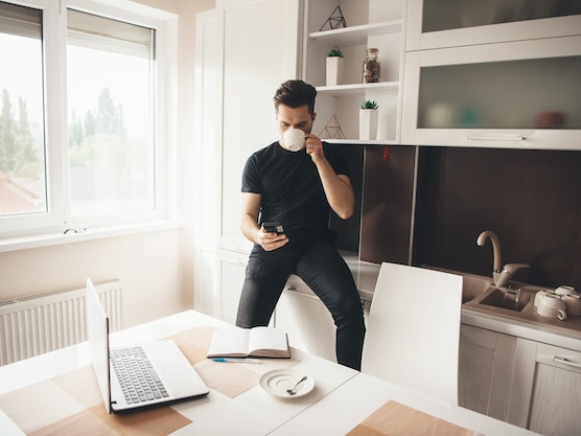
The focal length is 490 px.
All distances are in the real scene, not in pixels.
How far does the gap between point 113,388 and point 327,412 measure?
0.56m

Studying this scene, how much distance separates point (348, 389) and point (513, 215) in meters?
1.42

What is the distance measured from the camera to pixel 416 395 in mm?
1326

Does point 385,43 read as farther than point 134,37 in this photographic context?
No

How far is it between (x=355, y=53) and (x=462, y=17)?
2.52 ft

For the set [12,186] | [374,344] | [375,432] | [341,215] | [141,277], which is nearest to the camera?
[375,432]

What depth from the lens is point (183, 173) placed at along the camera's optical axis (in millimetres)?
3609

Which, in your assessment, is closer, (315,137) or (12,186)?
(315,137)

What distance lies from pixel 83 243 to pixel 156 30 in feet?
5.22

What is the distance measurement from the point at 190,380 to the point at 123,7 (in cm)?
271

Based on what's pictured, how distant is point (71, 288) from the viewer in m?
2.91

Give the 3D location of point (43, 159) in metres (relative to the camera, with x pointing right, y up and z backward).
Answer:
(-1.48, 0.35, -2.94)

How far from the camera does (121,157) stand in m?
3.39

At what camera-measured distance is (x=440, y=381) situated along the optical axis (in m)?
1.77

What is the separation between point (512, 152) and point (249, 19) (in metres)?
1.55

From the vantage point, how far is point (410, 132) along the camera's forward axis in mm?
2248

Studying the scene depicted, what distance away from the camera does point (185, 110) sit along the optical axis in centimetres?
354

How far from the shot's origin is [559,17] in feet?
6.04

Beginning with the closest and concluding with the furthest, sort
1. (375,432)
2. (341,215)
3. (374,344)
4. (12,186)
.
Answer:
(375,432)
(374,344)
(341,215)
(12,186)

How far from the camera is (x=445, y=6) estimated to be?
210cm

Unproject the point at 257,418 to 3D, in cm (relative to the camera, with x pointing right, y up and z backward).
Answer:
(-8, -49, -120)

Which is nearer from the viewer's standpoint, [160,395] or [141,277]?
[160,395]

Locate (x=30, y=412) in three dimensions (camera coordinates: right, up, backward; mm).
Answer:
(-633, -473, -1195)
